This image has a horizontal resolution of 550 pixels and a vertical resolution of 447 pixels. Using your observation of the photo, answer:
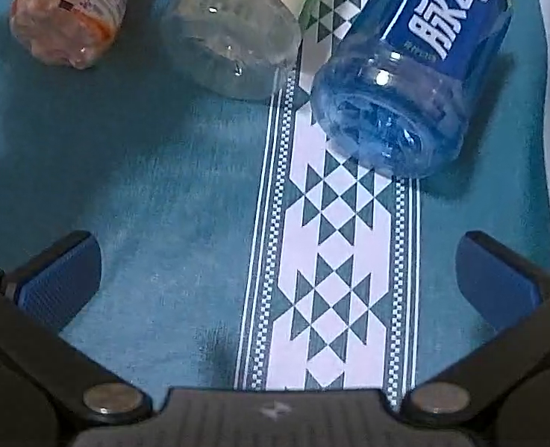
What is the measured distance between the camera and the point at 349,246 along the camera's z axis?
0.237 meters

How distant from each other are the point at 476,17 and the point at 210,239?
14.8 centimetres

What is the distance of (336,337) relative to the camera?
224mm

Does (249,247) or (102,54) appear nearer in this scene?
(249,247)

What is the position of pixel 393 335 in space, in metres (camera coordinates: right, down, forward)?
(0.048, 0.047, 0.221)

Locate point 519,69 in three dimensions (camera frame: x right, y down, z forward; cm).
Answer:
(12.4, -7.3, 25.4)

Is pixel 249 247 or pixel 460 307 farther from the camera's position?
pixel 249 247

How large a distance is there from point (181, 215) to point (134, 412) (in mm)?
194

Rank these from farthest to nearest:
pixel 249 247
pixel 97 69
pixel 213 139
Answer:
pixel 97 69, pixel 213 139, pixel 249 247

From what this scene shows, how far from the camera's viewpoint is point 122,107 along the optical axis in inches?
10.91

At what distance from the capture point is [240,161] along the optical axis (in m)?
0.258

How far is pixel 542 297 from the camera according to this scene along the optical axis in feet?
0.306

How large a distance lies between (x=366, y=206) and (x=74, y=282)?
0.152m

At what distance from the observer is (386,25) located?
0.671ft

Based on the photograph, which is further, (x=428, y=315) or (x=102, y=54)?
(x=102, y=54)

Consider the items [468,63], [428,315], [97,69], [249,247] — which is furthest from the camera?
[97,69]

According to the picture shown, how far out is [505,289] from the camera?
109 mm

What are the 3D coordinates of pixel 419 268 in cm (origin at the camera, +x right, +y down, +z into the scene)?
(6.0, 2.0, 23.0)

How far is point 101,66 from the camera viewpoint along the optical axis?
28.9 centimetres

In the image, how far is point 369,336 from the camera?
222 mm

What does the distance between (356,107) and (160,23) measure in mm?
145

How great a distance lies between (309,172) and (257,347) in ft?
0.269
